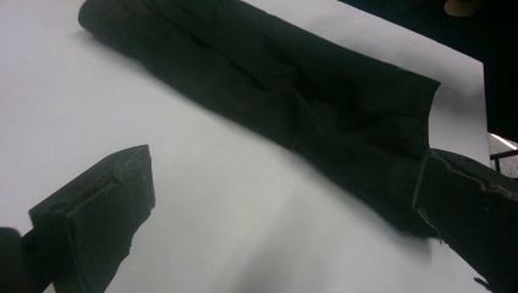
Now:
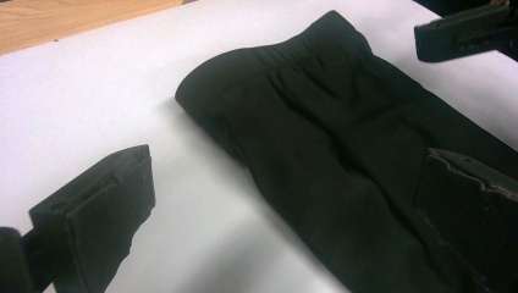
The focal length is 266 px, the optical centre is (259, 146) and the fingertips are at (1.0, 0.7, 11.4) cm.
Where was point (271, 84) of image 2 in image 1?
[148, 7]
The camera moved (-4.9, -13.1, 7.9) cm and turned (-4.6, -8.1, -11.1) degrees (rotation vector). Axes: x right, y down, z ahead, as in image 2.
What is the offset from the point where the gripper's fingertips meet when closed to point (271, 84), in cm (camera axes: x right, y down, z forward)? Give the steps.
In image 1: (148, 7)
Lens distortion: small
Corrected for the turn = (148, 7) rotated by (4.6, 8.1, 11.1) degrees = (216, -31)
Parallax in y = -31 - 84 = -115 px
Pixels from centre = -31 - 146 = -177 px
Depth = (focal length × move down - pixels from centre × move ahead) / parallax = (266 × (-13.1) - (-177) × 7.9) / (-115) = (-3484.6 - (-1398.3)) / (-115) = -2086.3 / (-115) = 18.1 cm
Right of the camera = (x - centre x) × depth / focal length = (271 - 259) × 18.1 / 266 = 0.8 cm
Down from the camera = (y - centre y) × depth / focal length = (84 - 146) × 18.1 / 266 = -4.2 cm
From the fingertips = (right, down, depth) - fingertips = (0.8, -4.2, 18.1) - (1.0, 0.7, 11.4) = (-0.2, -4.9, 6.7) cm
Between the fingers? no
